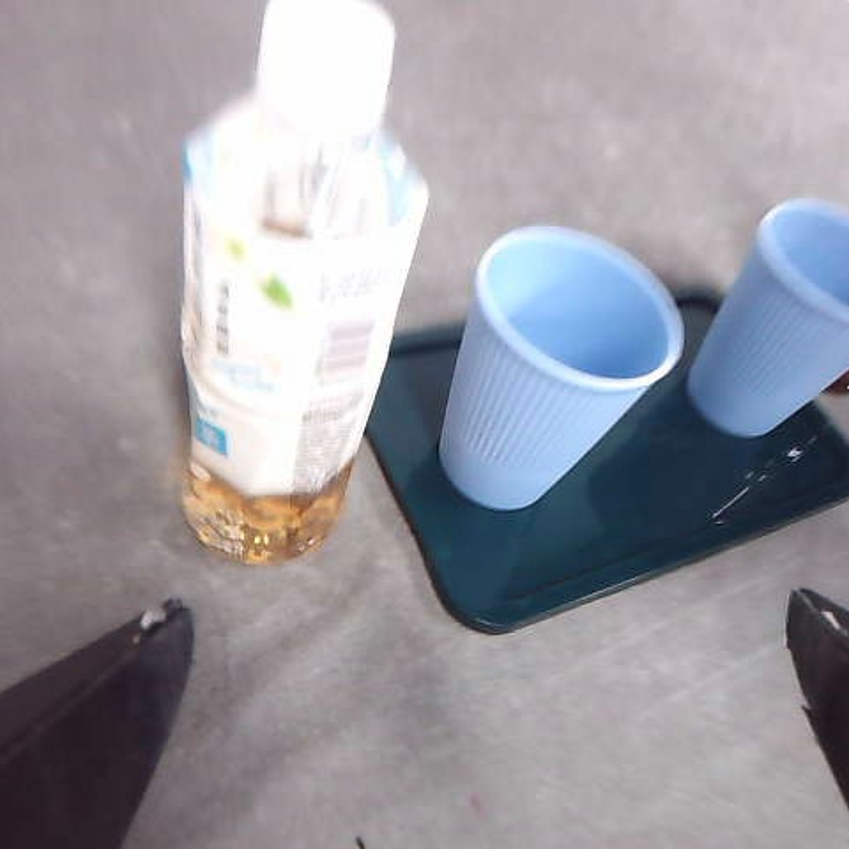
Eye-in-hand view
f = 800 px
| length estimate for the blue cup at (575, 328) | 4.6 in |
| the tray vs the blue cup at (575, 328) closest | the blue cup |
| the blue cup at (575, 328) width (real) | 2.9 in |
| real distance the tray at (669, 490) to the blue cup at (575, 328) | 4.2 in |
